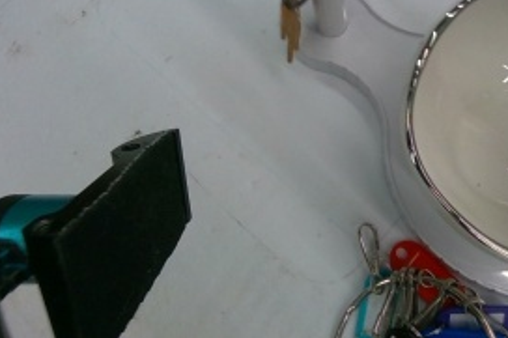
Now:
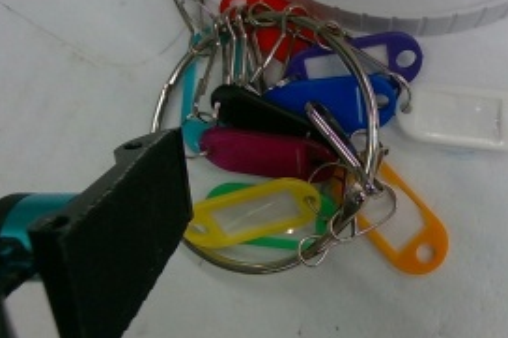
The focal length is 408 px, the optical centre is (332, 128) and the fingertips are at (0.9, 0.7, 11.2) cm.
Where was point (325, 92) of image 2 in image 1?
out of view
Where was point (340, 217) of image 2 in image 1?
out of view
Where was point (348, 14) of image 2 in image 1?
[482, 287]
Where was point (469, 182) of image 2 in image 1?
out of view
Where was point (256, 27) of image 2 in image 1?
[421, 285]
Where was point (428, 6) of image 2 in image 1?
out of view
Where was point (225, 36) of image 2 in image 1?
[397, 285]
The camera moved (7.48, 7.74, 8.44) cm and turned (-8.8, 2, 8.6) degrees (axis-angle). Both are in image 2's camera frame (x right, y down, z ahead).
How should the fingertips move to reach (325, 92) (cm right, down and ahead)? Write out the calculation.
In image 1: out of view, so can't triangulate
Estimated depth ≈ 13.4 cm
Right of the camera = (x - centre x) * depth / focal length = (325 - 332) * 13.4 / 408 = -0.2 cm
Down from the camera = (y - centre y) * depth / focal length = (92 - 128) * 13.4 / 408 = -1.2 cm
From the fingertips = (right, down, depth) - fingertips = (-0.2, -1.2, 13.4) - (0.9, 0.7, 11.2) = (-1.1, -1.9, 2.2) cm
Between the fingers? no
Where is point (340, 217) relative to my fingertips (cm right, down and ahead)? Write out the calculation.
In image 1: out of view, so can't triangulate
Estimated depth ≈ 12.5 cm
Right of the camera = (x - centre x) * depth / focal length = (340 - 332) * 12.5 / 408 = 0.2 cm
Down from the camera = (y - centre y) * depth / focal length = (217 - 128) * 12.5 / 408 = 2.7 cm
From the fingertips = (right, down, depth) - fingertips = (0.2, 2.7, 12.5) - (0.9, 0.7, 11.2) = (-0.7, 2.0, 1.3) cm
Between the fingers? no
